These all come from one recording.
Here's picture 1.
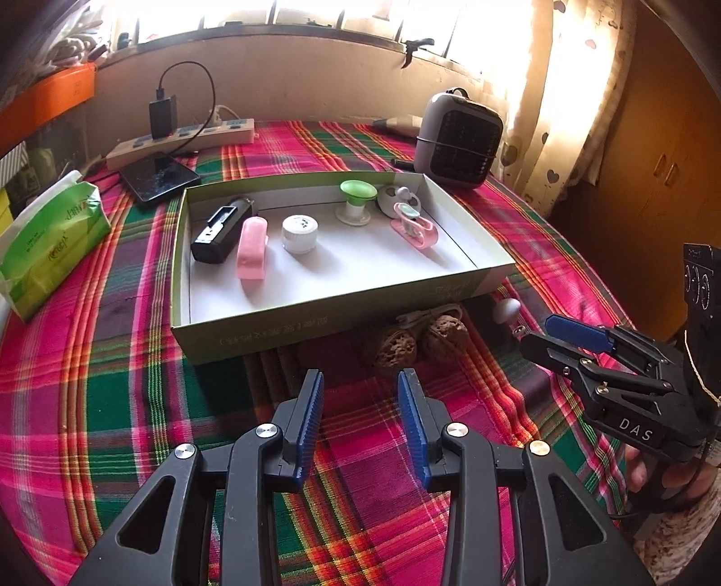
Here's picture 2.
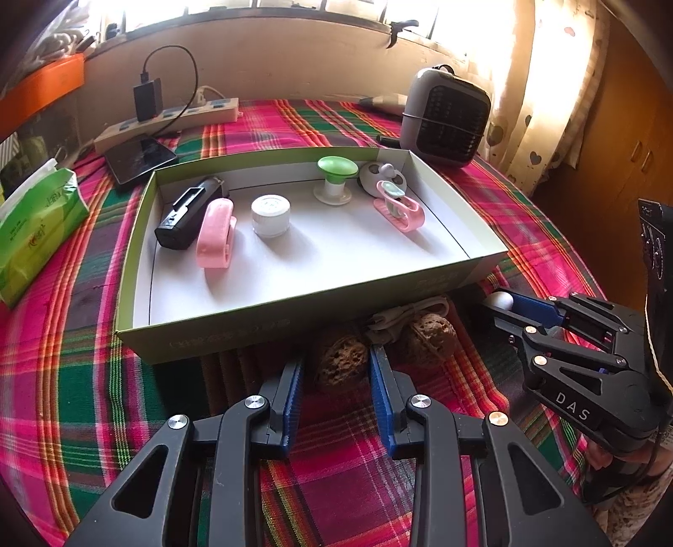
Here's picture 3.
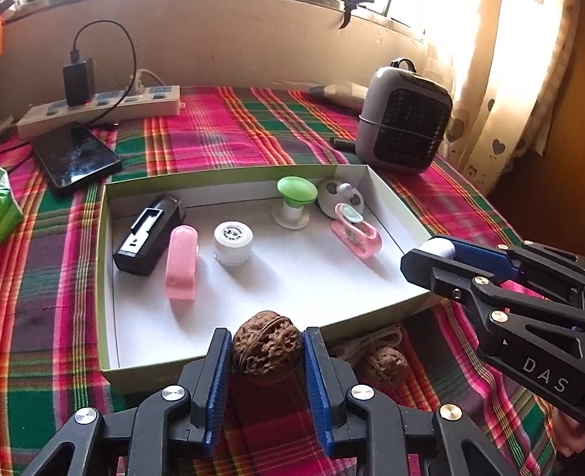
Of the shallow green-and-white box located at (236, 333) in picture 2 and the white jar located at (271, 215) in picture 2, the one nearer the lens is the shallow green-and-white box.
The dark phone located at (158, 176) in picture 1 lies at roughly 238 mm from the camera.
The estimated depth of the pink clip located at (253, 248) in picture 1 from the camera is 167 mm.
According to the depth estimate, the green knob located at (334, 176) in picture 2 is 187 mm from the camera.
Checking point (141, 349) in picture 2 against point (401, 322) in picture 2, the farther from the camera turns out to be point (401, 322) in picture 2.
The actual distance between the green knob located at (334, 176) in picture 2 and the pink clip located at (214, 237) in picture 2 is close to 102 mm.
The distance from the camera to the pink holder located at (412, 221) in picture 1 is 231 mm.
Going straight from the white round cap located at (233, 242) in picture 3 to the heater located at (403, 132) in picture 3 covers 258 mm.
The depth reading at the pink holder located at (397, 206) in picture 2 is 192 mm.
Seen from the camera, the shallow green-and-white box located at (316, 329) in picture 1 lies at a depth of 152 mm.
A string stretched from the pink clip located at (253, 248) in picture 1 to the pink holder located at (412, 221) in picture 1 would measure 137 mm.
